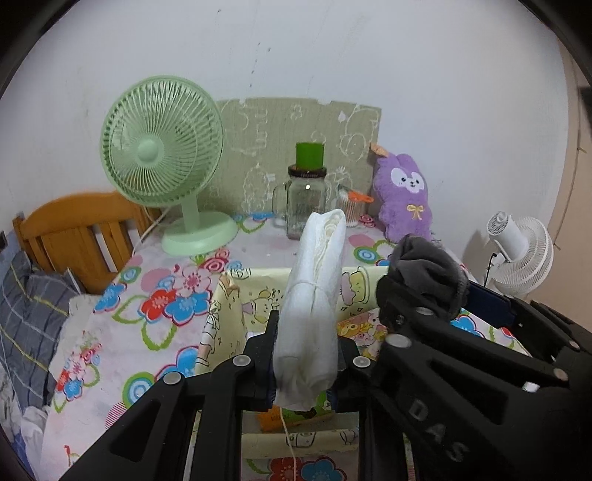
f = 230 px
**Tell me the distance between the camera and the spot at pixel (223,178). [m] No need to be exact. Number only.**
0.50

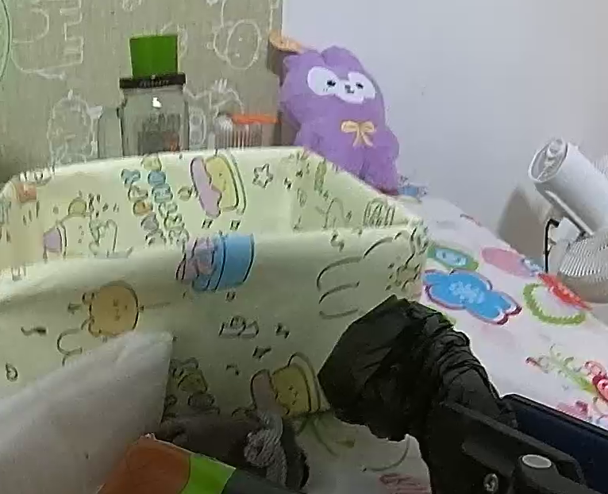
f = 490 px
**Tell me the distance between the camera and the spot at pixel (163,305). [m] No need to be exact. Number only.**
0.17

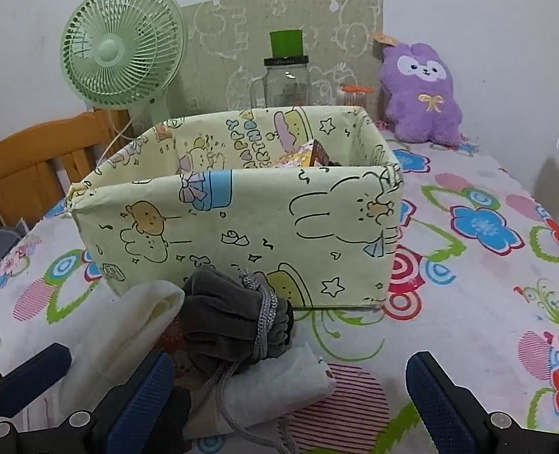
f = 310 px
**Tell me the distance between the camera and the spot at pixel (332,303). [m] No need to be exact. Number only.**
0.19

